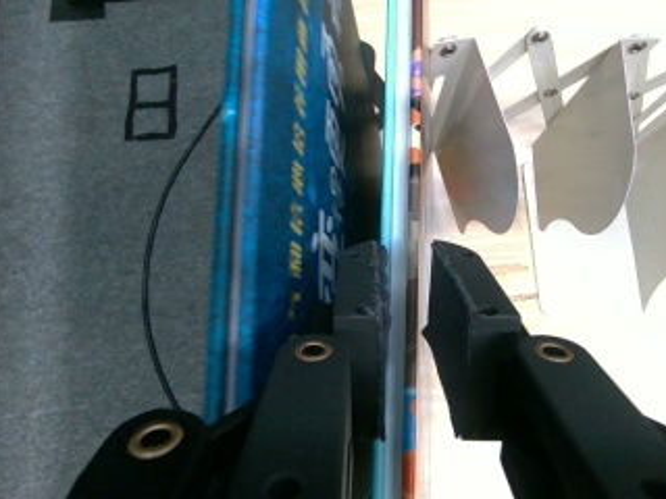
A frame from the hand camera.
Query: Range to the spot at pixel (623, 44)? Roughly is fine.
Result: 10 in
Query: depth of the spot at pixel (140, 55)
Roughly is fine.
Result: 48 in
Query: Depth estimate for the spot at pixel (84, 439), please. Roughly is fine.
Result: 39 in
Query: I'm trying to figure out how much farther back the spot at pixel (571, 111) is than the spot at pixel (542, 377). Any idea? Roughly is fine.
Result: 9 in
Query: Where along the depth axis is the spot at pixel (121, 281), counting from the camera? Roughly is fine.
Result: 42 in
Query: the depth at the spot at pixel (9, 300)? Roughly is fine.
Result: 43 in
